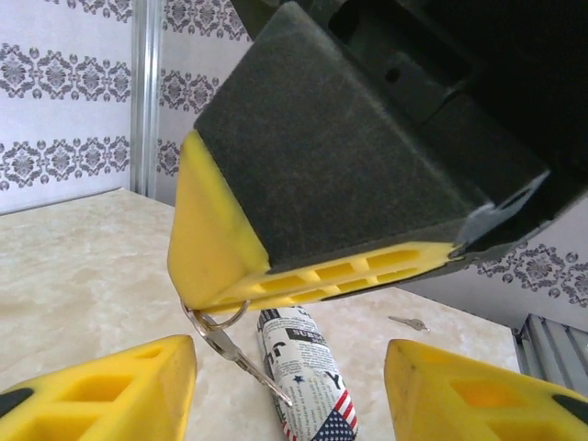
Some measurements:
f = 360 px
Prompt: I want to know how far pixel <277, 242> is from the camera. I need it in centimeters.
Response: approx. 6 cm

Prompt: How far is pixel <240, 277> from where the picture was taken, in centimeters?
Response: approx. 6 cm

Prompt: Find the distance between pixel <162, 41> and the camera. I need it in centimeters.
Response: approx. 66 cm

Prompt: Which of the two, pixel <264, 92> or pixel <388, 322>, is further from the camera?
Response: pixel <388, 322>

